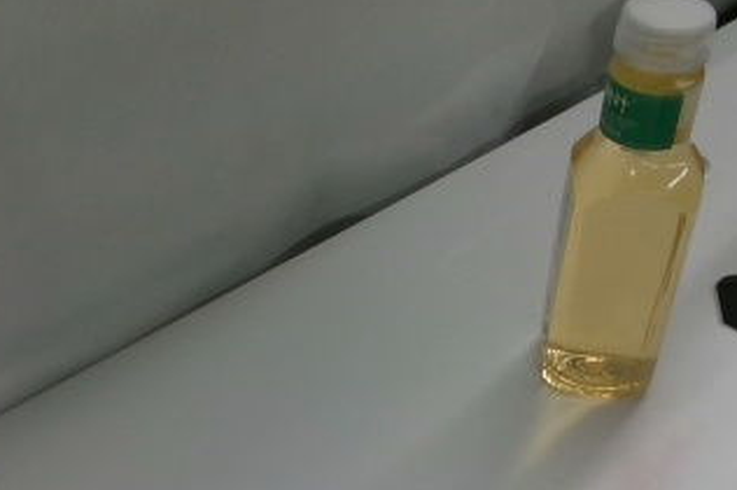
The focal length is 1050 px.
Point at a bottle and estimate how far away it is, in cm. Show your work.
Position in the image: (633, 192)
Endpoints: (566, 183), (697, 206)
Apparent span = sqrt((697 - 566)**2 + (206 - 183)**2) = 133 px
Physical span ~ 5.7 cm
Distance from the camera = focal length * physical span / apparent span = 1050 * 5.7 / 133 = 45.0 cm
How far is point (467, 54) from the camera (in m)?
0.668
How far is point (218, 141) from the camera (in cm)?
54.8
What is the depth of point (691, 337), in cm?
52.7
